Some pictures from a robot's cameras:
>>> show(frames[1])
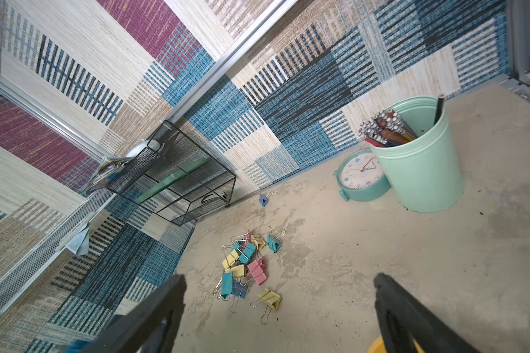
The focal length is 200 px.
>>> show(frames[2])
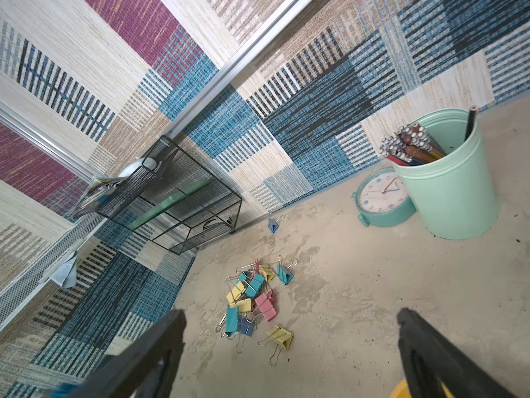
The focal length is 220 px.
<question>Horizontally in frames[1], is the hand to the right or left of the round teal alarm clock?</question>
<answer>left</answer>
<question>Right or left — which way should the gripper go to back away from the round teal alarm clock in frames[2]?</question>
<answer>left</answer>
